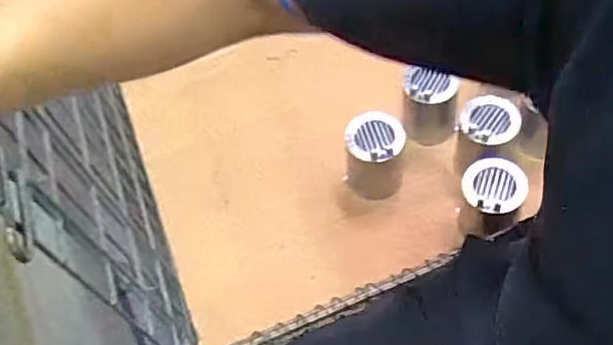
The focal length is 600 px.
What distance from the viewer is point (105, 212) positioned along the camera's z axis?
0.718 metres

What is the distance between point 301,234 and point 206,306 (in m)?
0.176

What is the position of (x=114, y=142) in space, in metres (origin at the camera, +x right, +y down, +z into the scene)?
(-0.284, -0.042, 0.939)

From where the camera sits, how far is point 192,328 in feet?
2.846

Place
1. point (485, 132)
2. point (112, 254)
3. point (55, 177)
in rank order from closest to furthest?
point (55, 177)
point (112, 254)
point (485, 132)

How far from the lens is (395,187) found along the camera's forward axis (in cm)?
95.4

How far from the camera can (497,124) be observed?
2.721ft

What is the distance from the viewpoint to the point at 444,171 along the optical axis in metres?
0.965

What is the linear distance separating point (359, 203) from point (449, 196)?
0.144 meters

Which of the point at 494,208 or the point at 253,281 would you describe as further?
the point at 253,281

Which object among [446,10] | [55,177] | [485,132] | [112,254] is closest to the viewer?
[446,10]

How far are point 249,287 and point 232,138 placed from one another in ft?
0.855

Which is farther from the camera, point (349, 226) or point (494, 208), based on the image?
point (349, 226)

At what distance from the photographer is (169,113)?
1.020m

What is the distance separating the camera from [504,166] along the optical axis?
0.821 m

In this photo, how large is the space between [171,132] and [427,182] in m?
0.422

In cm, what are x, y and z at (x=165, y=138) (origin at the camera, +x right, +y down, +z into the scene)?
(-22.3, -5.1, 100.1)

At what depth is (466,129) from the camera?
86.0 cm

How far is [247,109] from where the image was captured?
3.489 ft

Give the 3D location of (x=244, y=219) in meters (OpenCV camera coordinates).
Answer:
(-0.091, 0.073, 0.933)

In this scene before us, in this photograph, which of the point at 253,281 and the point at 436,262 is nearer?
the point at 436,262

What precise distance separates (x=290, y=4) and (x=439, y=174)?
2.162 feet

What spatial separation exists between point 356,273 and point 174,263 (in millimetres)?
270
